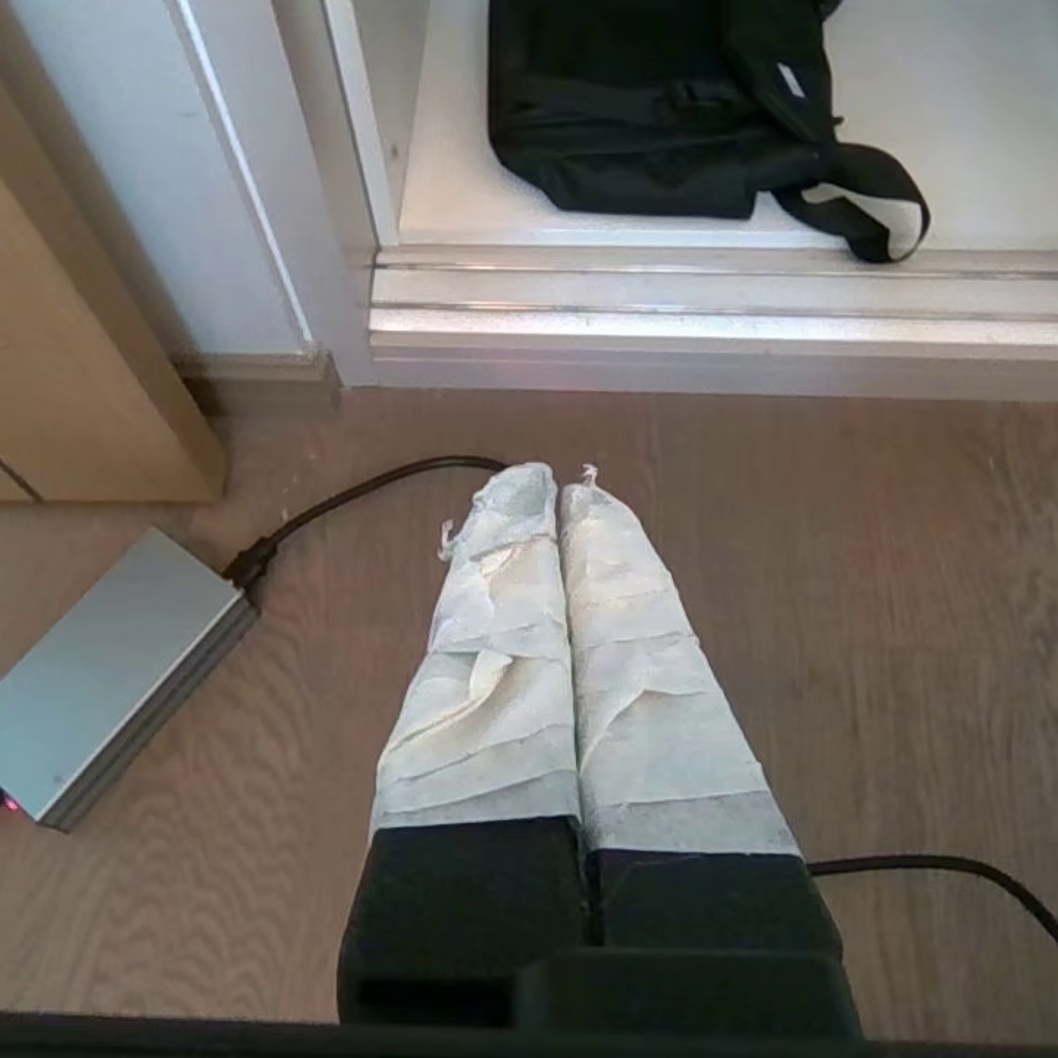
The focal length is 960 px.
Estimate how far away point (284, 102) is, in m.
0.580
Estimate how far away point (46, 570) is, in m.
0.824
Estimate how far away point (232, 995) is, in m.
0.672
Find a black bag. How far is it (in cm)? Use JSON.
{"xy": [661, 97], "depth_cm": 76.2}
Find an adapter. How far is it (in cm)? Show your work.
Pixel: (60, 725)
Edges: (2, 788), (210, 570)
Apparent size = √((210 - 2)² + (788 - 570)²) = 301 px
True size ≈ 21.6 cm
Depth = focal length · true size / apparent size = 960 · 21.6 / 301 = 68.9 cm
